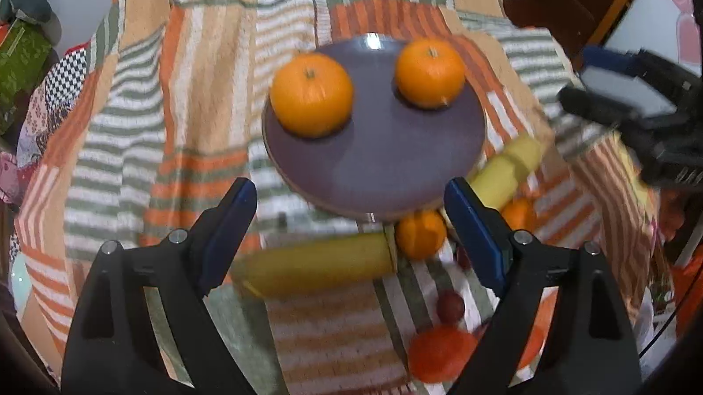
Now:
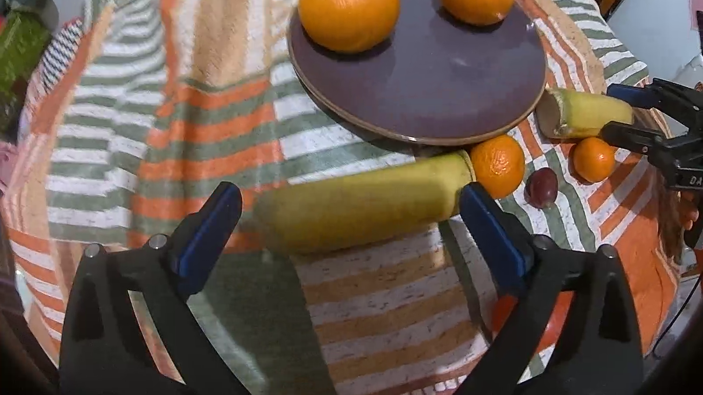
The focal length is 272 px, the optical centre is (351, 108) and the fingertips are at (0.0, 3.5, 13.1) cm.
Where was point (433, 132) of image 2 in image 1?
[375, 207]
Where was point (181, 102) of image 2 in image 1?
[178, 167]
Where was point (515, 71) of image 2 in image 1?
[454, 152]
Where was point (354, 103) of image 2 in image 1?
[313, 182]
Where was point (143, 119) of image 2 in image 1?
[147, 174]
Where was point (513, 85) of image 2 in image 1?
[449, 165]
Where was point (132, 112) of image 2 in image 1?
[138, 166]
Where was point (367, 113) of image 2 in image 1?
[323, 190]
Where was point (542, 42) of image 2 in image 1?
[487, 121]
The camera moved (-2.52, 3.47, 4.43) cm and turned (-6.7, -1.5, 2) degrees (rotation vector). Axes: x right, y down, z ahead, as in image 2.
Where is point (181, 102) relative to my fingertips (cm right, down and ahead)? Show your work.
Same point in image 1: (178, 167)
Lens distortion: too large to triangulate
Depth by eye: about 14.9 cm
Right of the camera: about -10.9 cm
Down from the camera: about -0.4 cm
Offset = (right, down, depth) - fingertips = (-10.9, -0.4, 14.9) - (0.0, 3.5, 13.1) = (-10.9, -3.9, 1.8) cm
Is that point where the fingertips would close? no
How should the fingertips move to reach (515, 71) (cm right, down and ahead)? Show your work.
Same point in image 1: (454, 152)
Lens distortion: too large to triangulate
Depth by eye: about 16.6 cm
Right of the camera: about 11.6 cm
Down from the camera: about -2.6 cm
Offset = (right, down, depth) - fingertips = (11.6, -2.6, 16.6) - (0.0, 3.5, 13.1) = (11.6, -6.1, 3.5) cm
Is that point where the fingertips would close? no
